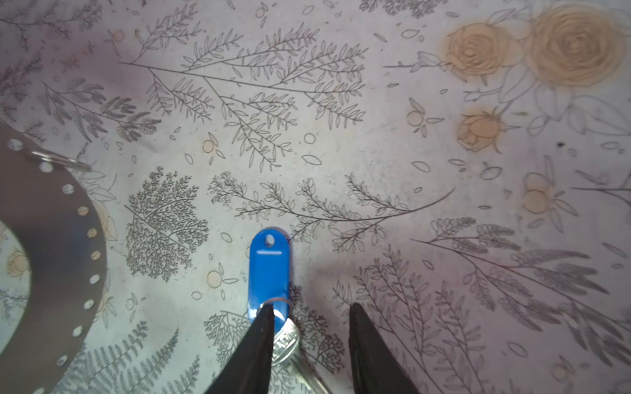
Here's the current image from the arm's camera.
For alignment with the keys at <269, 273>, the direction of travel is left.
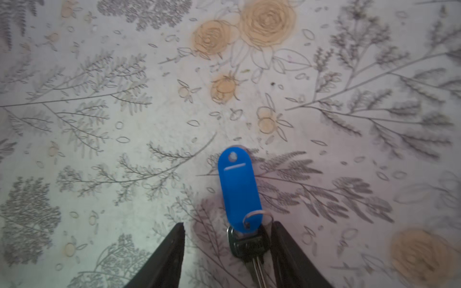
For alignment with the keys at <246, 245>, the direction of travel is right.
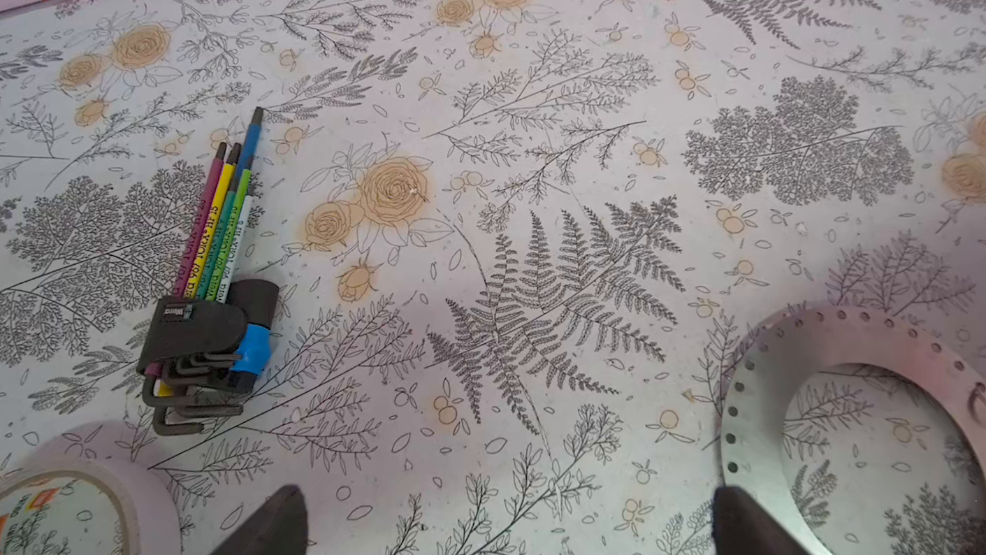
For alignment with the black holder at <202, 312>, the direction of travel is left.
